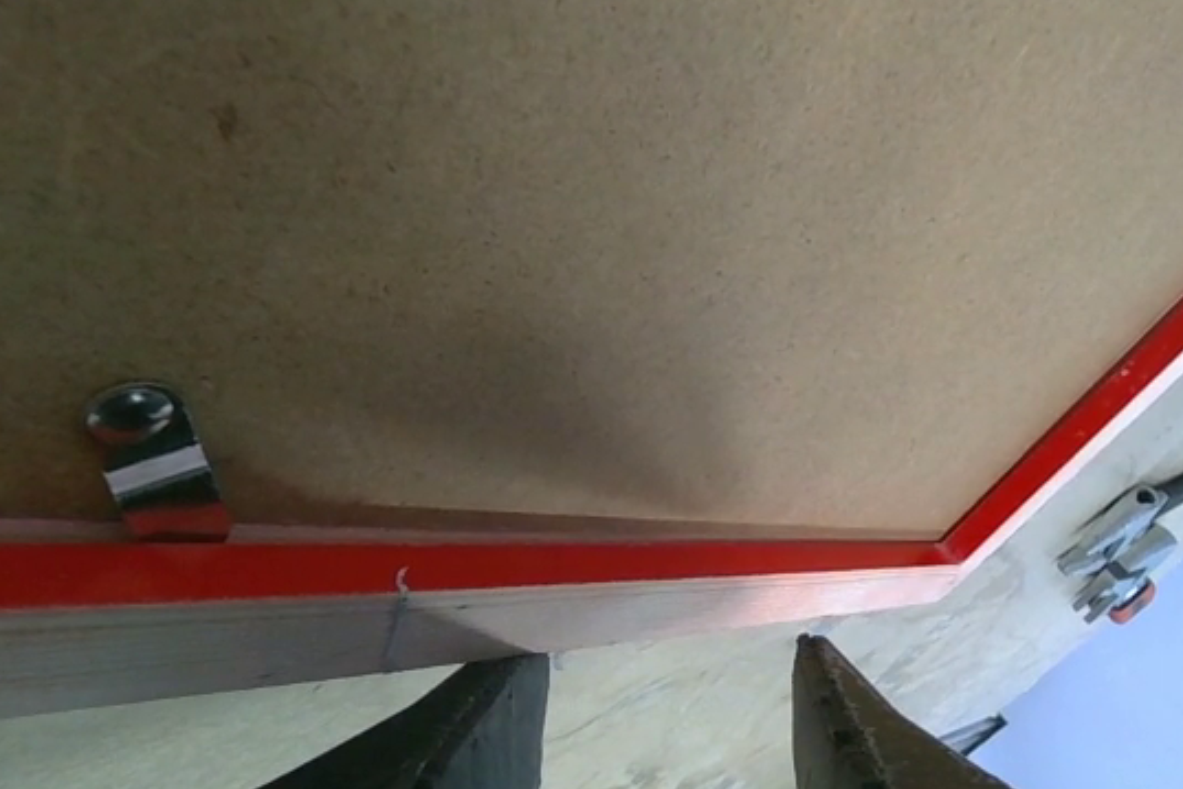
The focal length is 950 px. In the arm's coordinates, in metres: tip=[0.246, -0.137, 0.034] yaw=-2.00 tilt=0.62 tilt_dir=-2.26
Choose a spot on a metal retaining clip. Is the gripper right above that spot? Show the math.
Metal retaining clip: pixel (148, 449)
Going straight down, the gripper lands at: (655, 624)
Gap right in the picture ≈ -0.043 m
Gap up in the picture ≈ 0.072 m
Picture right, in the arm's axes = (cos(yaw), sin(yaw)) = (cos(-2.00), sin(-2.00)) = (-0.416, -0.909)
Picture up, in the arm's axes = (-sin(yaw), cos(yaw)) = (0.909, -0.416)
Move = gap right × picture right + gap up × picture up = -0.043 × (-0.416, -0.909) + 0.072 × (0.909, -0.416) = (0.083, 0.009) m
New position = tip + move = (0.246, -0.137) + (0.083, 0.009) = (0.329, -0.128) m
Length of the move = √(0.083² + 0.009²) = 0.083 m
Lined up (within 0.02 m)? 0.083 ≥ 0.02, so no
